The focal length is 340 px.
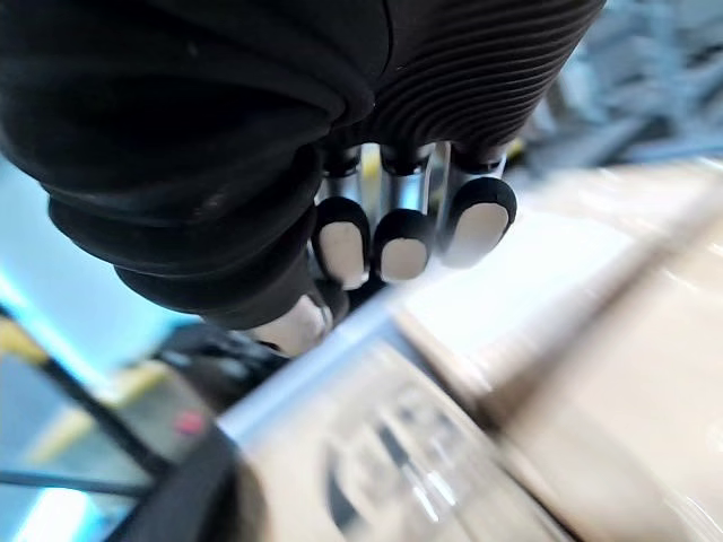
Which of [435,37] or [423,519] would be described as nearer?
[435,37]

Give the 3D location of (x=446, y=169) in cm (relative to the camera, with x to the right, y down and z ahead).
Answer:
(3.1, -3.8, 11.3)

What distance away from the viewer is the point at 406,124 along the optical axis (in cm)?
7.7

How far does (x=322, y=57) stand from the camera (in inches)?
1.80

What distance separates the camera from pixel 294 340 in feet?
0.333

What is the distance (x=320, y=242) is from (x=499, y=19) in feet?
0.231

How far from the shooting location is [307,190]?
0.202ft

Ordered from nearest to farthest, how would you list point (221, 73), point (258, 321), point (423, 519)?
point (221, 73)
point (258, 321)
point (423, 519)

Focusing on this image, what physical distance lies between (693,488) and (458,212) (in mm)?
104

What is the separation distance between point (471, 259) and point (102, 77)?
109 millimetres

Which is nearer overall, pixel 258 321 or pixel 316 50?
pixel 316 50

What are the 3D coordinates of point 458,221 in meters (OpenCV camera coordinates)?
(0.033, -0.019, 0.107)

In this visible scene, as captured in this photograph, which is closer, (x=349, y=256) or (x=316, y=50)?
(x=316, y=50)

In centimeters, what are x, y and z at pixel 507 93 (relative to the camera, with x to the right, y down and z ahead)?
(3.3, -4.0, 7.2)

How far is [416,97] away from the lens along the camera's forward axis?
0.224 ft

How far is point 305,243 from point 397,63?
0.039 metres

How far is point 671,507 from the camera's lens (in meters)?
0.093

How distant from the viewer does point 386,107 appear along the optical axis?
7.1 centimetres

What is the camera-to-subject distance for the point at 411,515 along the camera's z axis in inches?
5.18

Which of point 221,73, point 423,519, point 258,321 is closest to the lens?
point 221,73

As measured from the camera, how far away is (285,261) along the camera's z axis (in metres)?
0.073

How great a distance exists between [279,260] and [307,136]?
27 millimetres
